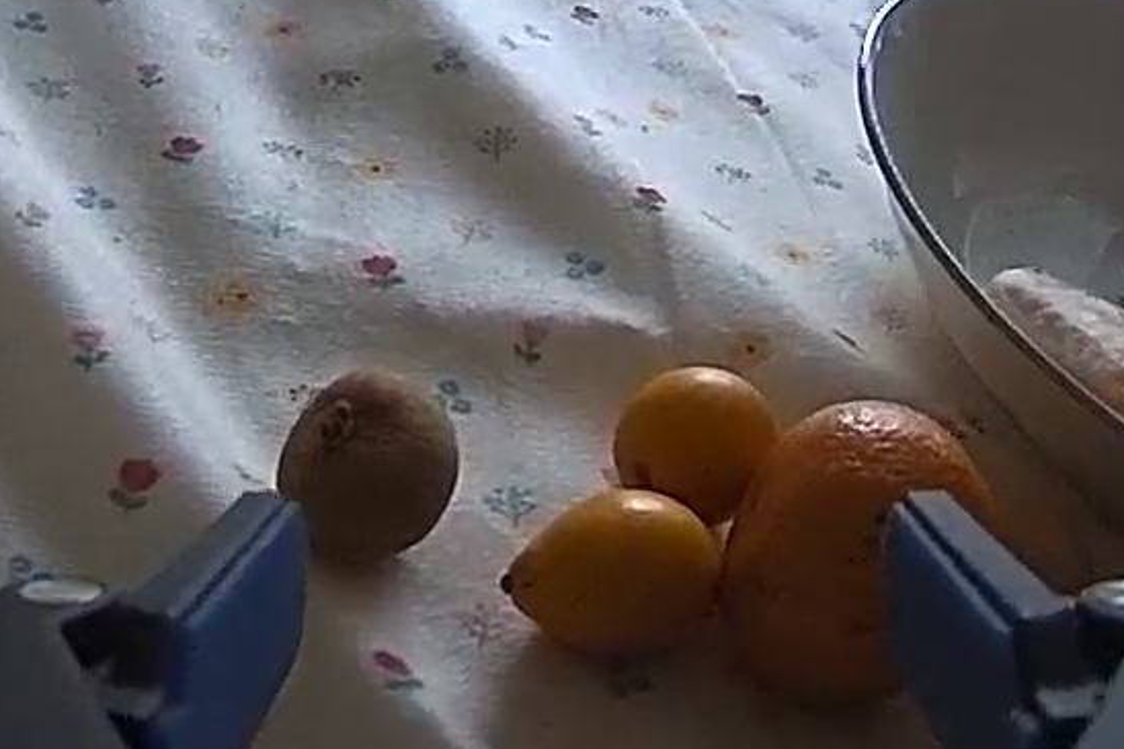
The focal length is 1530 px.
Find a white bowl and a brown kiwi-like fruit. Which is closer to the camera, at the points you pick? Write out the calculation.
White bowl: pixel (1012, 93), depth ~ 34.7 cm
Brown kiwi-like fruit: pixel (364, 462), depth ~ 20.3 cm
Compare the depths: 20.3 < 34.7
Answer: brown kiwi-like fruit
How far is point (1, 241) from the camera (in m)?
0.231
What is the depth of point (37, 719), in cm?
8.0
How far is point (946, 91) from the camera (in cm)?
32.8
